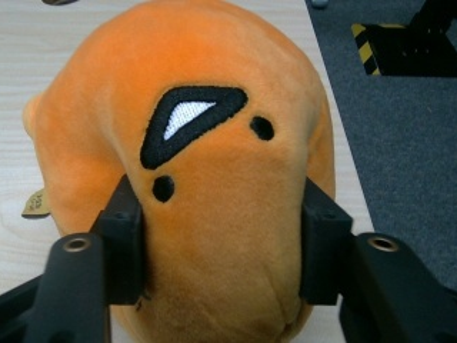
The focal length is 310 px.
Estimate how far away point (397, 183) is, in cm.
80.3
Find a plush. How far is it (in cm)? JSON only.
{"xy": [182, 105], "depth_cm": 7.0}
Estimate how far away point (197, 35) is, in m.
0.074
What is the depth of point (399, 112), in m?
0.942
